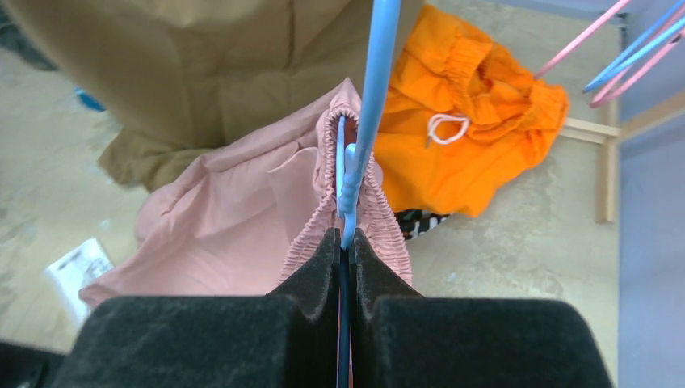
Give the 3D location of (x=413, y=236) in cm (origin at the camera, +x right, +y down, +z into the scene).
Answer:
(8.9, 5.1, 48.9)

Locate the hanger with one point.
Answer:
(376,97)

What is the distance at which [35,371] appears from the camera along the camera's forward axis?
1.503 ft

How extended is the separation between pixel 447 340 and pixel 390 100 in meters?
0.44

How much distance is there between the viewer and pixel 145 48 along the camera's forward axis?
1.019 feet

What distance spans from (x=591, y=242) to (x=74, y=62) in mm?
676

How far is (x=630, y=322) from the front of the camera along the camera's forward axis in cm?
50.3

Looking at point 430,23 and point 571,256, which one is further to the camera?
point 571,256

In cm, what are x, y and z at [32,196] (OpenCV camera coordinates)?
(-47.7, -0.6, 52.2)

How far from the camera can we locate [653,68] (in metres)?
0.57

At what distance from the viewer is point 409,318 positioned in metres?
0.03

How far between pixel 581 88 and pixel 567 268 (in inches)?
12.16

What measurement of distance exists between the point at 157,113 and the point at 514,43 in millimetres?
577

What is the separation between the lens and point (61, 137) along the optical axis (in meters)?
0.54

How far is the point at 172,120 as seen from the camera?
1.375 ft

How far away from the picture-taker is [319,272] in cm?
9.4

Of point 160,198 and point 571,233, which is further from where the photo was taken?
point 571,233

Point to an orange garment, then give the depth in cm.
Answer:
(468, 121), 47.5 cm
